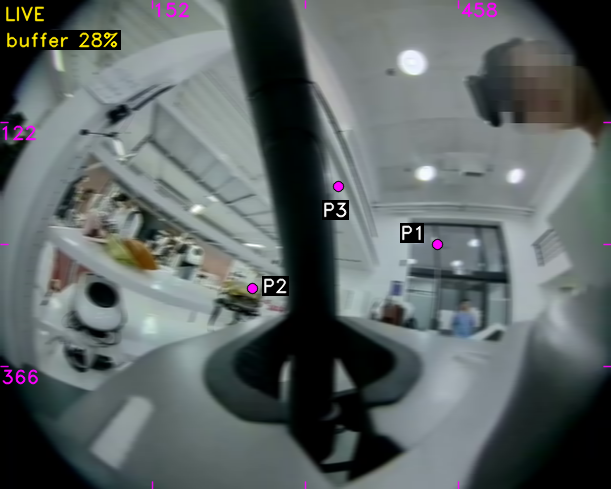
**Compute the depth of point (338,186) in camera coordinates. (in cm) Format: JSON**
{"estimate_cm": 187}

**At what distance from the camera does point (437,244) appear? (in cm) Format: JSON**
{"estimate_cm": 401}

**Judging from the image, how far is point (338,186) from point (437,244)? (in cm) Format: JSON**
{"estimate_cm": 461}

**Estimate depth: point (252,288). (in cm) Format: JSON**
{"estimate_cm": 105}

